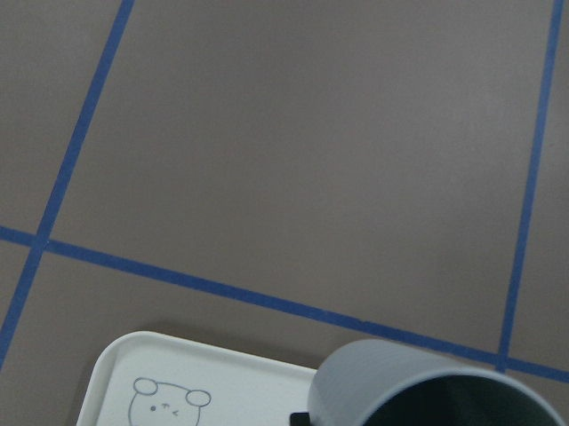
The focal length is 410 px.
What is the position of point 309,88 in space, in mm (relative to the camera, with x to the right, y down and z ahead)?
(22, -115, 374)

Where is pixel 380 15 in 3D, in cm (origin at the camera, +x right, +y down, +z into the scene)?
(9.1, -19.1, 39.5)

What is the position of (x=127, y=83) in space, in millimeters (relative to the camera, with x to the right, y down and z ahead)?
(-133, -111, 349)

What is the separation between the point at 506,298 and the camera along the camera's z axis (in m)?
0.372

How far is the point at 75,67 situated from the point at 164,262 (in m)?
0.180

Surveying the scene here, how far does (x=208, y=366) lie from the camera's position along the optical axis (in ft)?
1.062

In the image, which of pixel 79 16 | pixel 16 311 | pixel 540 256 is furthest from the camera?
pixel 540 256

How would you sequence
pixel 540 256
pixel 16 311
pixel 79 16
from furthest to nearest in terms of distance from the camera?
pixel 540 256 → pixel 79 16 → pixel 16 311

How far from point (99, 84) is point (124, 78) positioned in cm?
2.1

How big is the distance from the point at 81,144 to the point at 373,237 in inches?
10.12

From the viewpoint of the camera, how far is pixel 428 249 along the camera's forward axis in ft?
1.209

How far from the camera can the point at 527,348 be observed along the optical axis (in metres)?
0.368

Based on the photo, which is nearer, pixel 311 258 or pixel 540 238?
pixel 311 258

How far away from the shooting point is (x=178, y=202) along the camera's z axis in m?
0.342

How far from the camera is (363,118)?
37.7cm

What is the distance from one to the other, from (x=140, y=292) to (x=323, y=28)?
28.4cm

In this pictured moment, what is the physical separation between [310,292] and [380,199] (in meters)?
0.104

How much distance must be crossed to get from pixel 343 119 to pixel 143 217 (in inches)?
7.63

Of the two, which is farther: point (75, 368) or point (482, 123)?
point (482, 123)

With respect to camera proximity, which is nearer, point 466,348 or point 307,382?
point 307,382

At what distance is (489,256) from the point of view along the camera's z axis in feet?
1.233

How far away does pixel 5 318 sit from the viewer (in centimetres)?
31.0

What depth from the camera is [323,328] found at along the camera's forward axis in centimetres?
34.4
